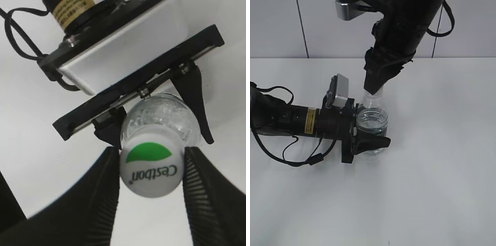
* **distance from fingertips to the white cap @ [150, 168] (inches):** 0.5
